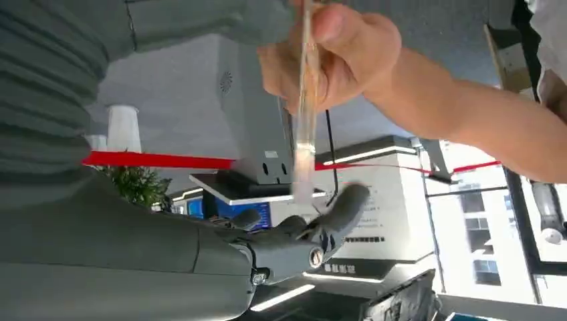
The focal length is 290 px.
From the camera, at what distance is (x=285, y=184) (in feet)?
3.798

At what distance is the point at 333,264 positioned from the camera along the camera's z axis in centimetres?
584.0

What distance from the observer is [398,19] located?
186.3 cm

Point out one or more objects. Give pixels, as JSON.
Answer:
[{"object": "thin pale card", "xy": [303, 134]}]
